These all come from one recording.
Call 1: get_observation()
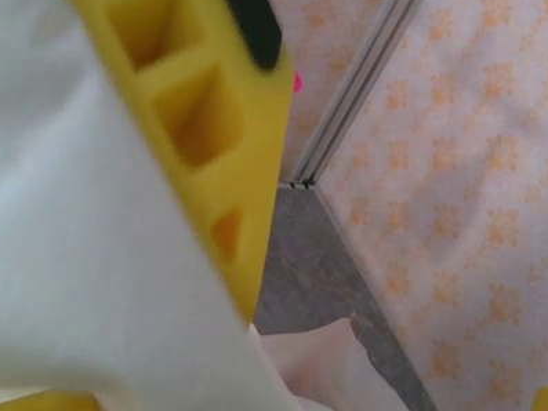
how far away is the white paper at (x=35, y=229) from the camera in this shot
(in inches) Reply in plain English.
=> That's 2.4 inches.
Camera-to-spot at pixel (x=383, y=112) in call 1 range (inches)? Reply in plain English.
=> That's 33.8 inches.
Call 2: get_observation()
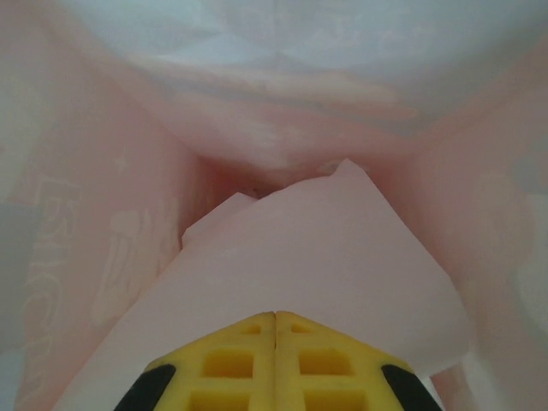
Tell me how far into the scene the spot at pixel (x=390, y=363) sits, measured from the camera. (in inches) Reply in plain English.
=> Somewhere near 2.5 inches.
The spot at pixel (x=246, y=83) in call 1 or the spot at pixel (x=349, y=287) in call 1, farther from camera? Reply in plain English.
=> the spot at pixel (x=349, y=287) in call 1
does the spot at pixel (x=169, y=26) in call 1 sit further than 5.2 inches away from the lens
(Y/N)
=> N
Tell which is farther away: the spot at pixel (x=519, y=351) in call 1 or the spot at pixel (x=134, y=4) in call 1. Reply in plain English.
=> The spot at pixel (x=519, y=351) in call 1.
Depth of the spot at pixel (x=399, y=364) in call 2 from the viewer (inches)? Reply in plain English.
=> I'd estimate 2.6 inches.
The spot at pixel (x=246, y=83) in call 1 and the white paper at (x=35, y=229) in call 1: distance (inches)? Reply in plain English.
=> The distance is about 1.2 inches.
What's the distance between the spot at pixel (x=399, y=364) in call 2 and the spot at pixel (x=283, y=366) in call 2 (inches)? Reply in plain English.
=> They're about 0.9 inches apart.
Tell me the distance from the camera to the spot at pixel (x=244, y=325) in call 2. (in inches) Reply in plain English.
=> It's 3.2 inches away.
